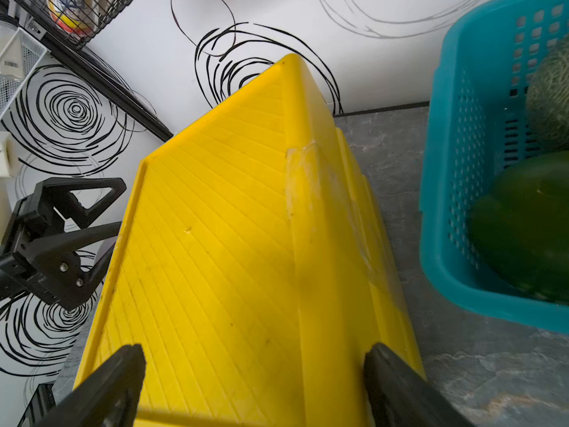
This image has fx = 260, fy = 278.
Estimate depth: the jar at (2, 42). 16.8 inches.
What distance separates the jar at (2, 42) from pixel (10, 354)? 26.0 inches.
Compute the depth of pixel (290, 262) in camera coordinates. 4.7 inches.
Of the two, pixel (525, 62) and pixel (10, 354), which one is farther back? Pixel (10, 354).
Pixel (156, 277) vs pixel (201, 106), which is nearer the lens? Pixel (156, 277).
